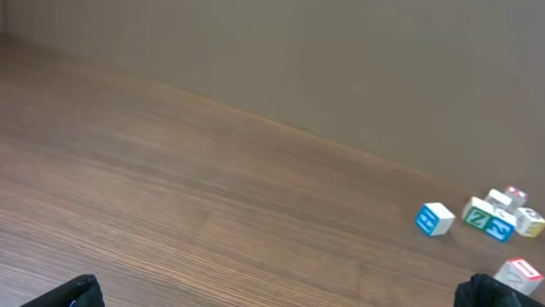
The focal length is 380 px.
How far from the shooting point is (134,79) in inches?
25.11

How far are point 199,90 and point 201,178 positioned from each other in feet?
0.830

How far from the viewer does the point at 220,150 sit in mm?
512

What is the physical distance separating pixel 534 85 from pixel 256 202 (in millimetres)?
452

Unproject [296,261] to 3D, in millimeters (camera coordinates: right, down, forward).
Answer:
(24, 106, 364)

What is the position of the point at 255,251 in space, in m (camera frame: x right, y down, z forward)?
(-0.017, 0.095, 0.362)

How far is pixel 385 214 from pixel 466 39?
0.931 ft

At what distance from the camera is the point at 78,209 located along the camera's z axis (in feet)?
1.140

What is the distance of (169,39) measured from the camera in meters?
0.624

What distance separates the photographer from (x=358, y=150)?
0.636 metres

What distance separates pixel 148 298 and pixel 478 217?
1.454 feet

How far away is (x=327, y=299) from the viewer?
332mm

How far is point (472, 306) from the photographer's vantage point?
0.090 meters

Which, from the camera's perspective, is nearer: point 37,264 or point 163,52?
point 37,264

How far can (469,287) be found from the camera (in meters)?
0.094

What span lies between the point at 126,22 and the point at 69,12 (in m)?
0.101

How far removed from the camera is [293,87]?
2.023 ft

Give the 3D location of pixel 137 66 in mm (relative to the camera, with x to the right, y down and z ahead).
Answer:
(-232, -149, 655)

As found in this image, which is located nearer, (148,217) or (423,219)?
(148,217)

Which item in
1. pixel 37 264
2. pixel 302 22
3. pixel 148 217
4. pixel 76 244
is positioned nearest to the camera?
pixel 37 264

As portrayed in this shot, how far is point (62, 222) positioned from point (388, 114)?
480mm

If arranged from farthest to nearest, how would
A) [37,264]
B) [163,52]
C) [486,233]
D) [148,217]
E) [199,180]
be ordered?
[163,52], [486,233], [199,180], [148,217], [37,264]

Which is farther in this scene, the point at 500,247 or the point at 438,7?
the point at 438,7
